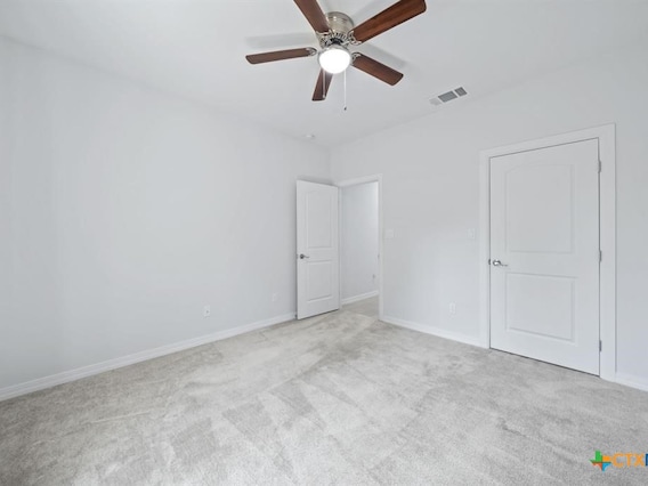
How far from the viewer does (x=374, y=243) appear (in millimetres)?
5809

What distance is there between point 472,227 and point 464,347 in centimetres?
131

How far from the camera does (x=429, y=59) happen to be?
2.31m

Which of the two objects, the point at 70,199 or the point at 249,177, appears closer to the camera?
the point at 70,199

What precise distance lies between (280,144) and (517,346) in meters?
3.75

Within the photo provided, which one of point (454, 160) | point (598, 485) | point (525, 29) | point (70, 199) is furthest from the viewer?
point (454, 160)

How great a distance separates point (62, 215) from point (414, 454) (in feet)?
10.4

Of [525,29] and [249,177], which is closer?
[525,29]

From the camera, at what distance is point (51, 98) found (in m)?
2.33

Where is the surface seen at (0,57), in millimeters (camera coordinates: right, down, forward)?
(-2454, -1408, 2135)

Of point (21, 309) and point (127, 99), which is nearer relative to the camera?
point (21, 309)

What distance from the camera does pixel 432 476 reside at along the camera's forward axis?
54.1 inches

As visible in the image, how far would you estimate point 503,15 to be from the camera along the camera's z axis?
6.05 feet

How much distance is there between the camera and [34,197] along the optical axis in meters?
2.26

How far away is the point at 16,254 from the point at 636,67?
16.6 ft

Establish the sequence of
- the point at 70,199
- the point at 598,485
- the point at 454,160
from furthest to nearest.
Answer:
1. the point at 454,160
2. the point at 70,199
3. the point at 598,485

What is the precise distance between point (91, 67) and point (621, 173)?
4619 mm

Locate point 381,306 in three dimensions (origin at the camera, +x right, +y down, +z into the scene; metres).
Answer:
(0.83, 0.91, 3.91)

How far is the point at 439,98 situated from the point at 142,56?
2.86 metres

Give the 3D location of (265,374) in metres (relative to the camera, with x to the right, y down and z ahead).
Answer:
(-0.51, 1.16, 2.42)

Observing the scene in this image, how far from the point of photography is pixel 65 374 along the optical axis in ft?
7.75

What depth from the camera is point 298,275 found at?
400cm

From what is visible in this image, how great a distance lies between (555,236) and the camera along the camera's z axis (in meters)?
2.50
